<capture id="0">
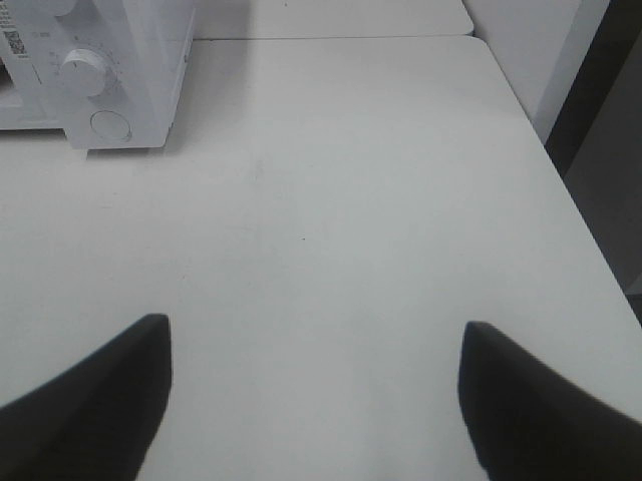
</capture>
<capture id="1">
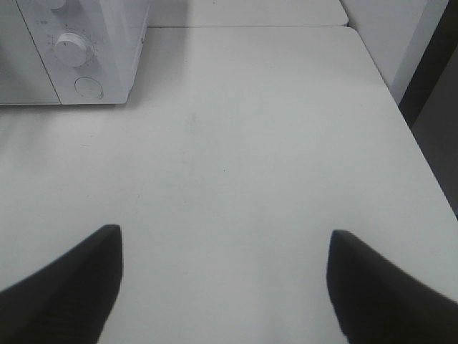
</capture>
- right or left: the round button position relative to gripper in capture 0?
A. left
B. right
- A
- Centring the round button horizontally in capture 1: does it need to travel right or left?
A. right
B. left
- A
